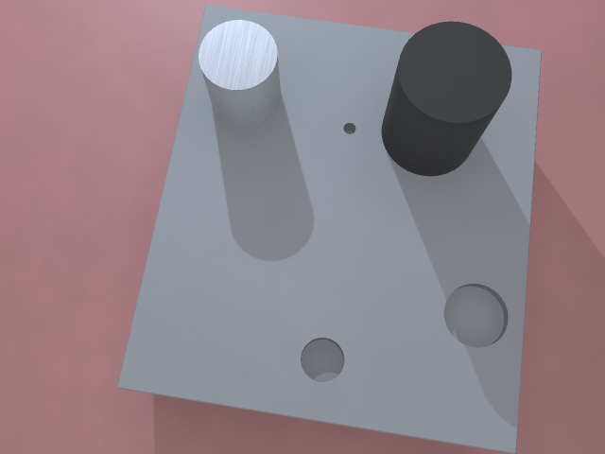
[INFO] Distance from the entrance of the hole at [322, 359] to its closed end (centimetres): 0.8 centimeters
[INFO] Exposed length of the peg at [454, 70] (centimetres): 6.0 centimeters
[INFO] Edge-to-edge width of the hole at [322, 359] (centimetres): 2.0 centimeters
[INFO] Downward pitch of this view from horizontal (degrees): 74°
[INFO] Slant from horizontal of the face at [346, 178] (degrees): 0°
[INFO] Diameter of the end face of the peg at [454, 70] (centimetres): 4.6 centimeters
